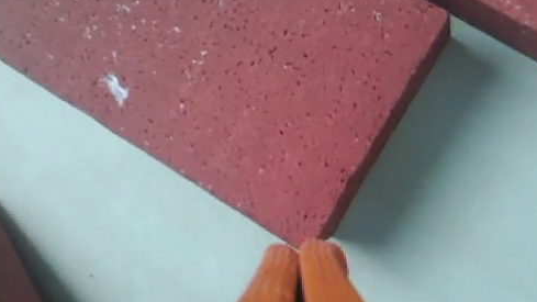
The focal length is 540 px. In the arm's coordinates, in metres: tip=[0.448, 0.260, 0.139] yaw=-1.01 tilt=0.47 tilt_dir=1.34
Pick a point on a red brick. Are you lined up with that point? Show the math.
Red brick: at (269, 63)
Where the gripper would land: (401, 197)
Error right in the picture ≈ -0.051 m
Error up in the picture ≈ 0.062 m
Picture right, in the arm's axes = (cos(yaw), sin(yaw)) = (cos(-1.01), sin(-1.01)) = (0.532, -0.847)
Picture up, in the arm's axes = (-sin(yaw), cos(yaw)) = (0.847, 0.532)
Move = error right × picture right + error up × picture up = -0.051 × (0.532, -0.847) + 0.062 × (0.847, 0.532) = (0.025, 0.076) m
Goal = tip + move = (0.448, 0.260) + (0.025, 0.076) = (0.473, 0.336) m
Distance to move = √(0.025² + 0.076²) = 0.080 m
Lined up (within 0.02 m)? 0.080 ≥ 0.02, so no
